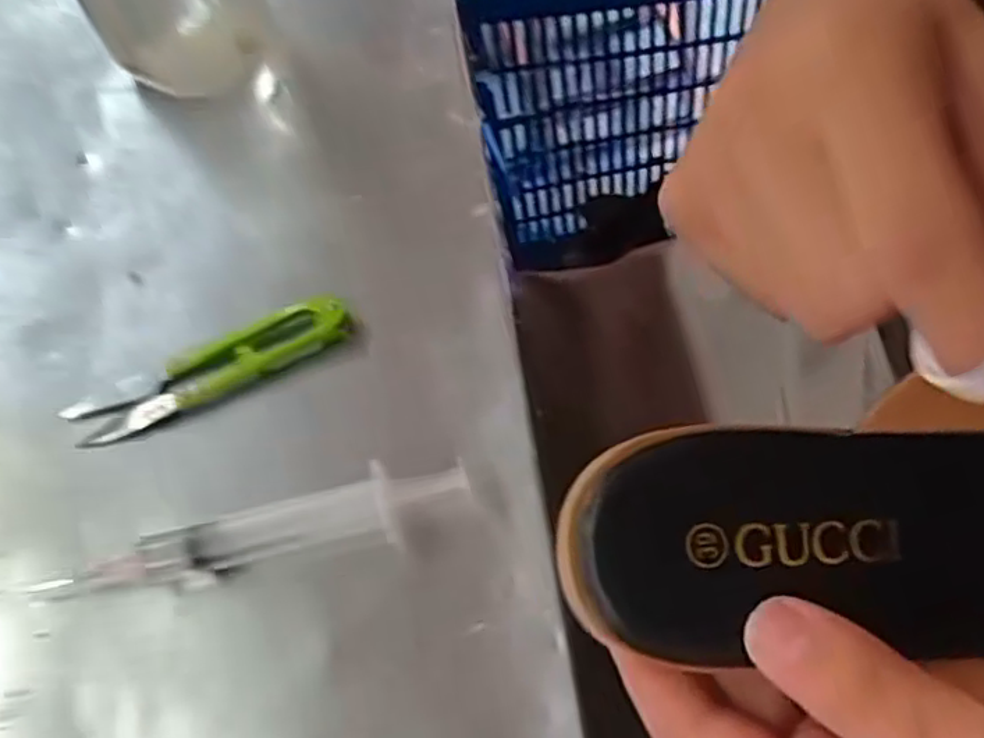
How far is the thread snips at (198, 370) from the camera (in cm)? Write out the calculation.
Endpoints: (81, 437), (351, 311)
Physical span ≈ 10.9 cm
Span in pixels = √((351 - 81)² + (437 - 311)²) = 298 px
Focal length ≈ 810 px
Depth = focal length · physical span / span in pixels = 810 · 10.9 / 298 = 29.6 cm
